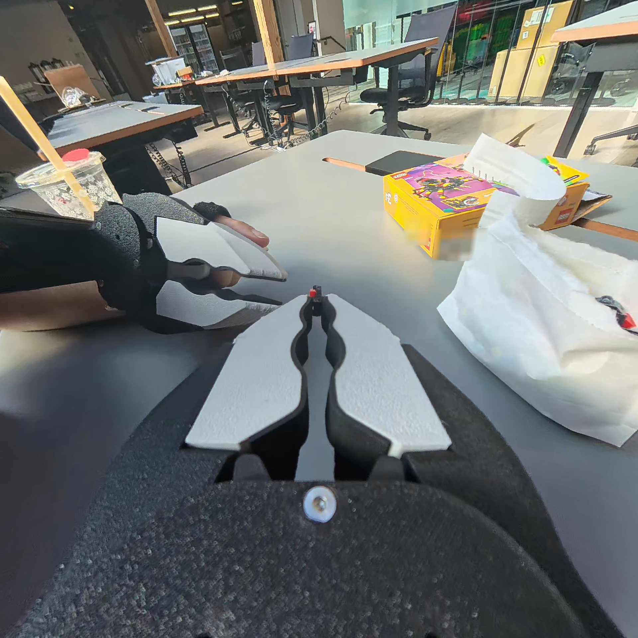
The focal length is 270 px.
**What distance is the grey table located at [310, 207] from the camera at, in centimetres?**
About 43.1 centimetres.

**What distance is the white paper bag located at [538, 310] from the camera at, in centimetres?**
About 14.9 centimetres.

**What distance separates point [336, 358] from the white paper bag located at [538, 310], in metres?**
About 0.126 metres.

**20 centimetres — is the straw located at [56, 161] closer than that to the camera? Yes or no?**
No.

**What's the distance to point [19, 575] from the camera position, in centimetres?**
About 15.5 centimetres.

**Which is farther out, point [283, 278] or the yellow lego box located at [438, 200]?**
The yellow lego box located at [438, 200].

